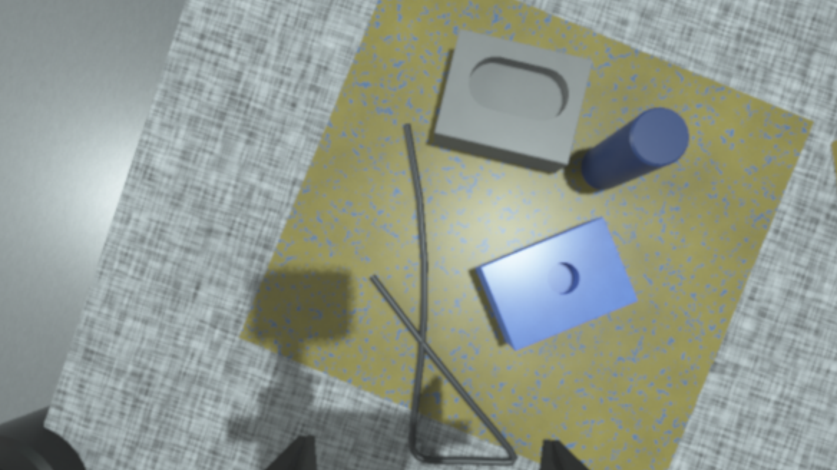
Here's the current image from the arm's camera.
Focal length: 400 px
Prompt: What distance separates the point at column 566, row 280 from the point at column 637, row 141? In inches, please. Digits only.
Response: 3

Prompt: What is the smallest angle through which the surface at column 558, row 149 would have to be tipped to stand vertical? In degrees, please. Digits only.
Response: 90

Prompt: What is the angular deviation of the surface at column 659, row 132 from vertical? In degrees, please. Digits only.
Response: 90

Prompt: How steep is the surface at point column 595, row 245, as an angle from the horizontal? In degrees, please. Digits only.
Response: 0

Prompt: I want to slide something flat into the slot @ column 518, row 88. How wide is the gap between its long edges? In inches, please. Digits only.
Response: 1

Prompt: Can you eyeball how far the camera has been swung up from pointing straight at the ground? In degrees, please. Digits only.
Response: 4

